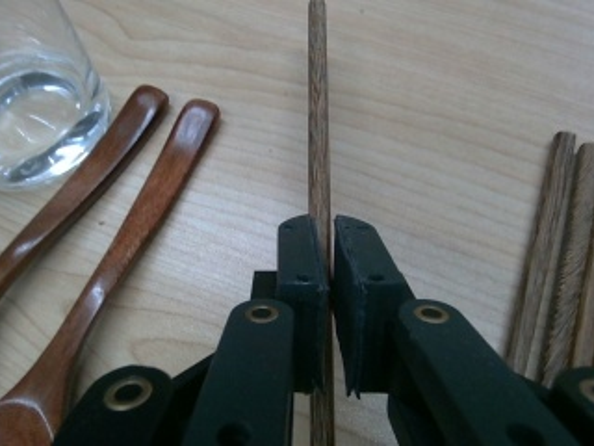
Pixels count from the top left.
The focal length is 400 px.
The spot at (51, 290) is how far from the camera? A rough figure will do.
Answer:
137 millimetres
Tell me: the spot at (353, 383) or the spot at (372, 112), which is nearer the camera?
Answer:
the spot at (353, 383)
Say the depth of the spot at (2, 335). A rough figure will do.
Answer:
131 millimetres
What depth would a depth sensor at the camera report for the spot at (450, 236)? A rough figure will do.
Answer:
140 millimetres
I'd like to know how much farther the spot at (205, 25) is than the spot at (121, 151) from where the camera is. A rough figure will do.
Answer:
36 millimetres
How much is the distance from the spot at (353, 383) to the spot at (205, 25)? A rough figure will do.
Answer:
176 millimetres
